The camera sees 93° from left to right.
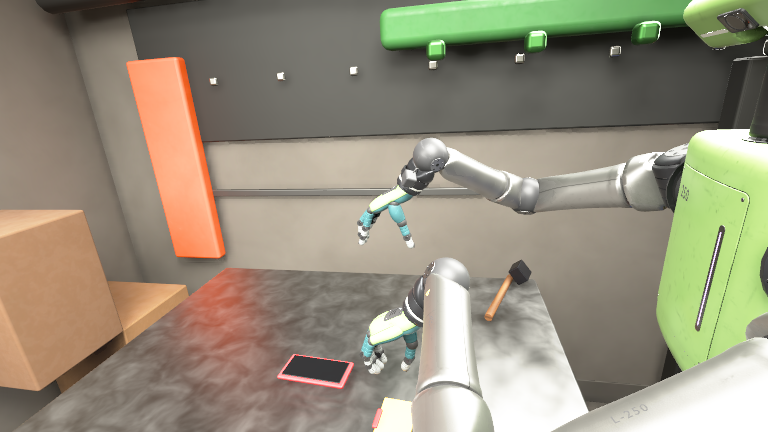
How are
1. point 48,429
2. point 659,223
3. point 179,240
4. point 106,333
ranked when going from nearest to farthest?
point 48,429 → point 106,333 → point 659,223 → point 179,240

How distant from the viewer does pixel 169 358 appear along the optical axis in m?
0.847

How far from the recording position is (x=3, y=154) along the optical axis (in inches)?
53.62

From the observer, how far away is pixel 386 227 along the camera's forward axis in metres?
1.603

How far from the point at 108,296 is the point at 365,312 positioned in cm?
98.7

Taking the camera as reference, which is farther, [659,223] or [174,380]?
[659,223]

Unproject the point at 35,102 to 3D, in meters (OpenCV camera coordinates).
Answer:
(-1.405, -0.458, 1.464)

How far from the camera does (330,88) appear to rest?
1.434m

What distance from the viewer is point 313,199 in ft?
5.337

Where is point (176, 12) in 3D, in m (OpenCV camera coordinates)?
(-0.830, -0.814, 1.452)

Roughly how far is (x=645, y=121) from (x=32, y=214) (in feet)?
6.845

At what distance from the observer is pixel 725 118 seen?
117.6 cm

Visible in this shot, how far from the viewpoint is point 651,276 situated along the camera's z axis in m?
1.455

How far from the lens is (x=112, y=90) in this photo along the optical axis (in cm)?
164.1

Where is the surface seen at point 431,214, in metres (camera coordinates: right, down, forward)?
(0.202, -0.006, 1.545)

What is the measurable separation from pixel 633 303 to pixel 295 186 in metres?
1.517

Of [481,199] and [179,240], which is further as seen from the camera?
[179,240]

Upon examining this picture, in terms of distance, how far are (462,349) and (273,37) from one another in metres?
1.408

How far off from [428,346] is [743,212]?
354 millimetres

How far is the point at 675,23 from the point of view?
1.078 metres

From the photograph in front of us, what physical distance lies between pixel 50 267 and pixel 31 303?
11.0 cm

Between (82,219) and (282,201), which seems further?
(282,201)

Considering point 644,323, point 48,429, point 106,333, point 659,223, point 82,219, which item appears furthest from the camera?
point 644,323
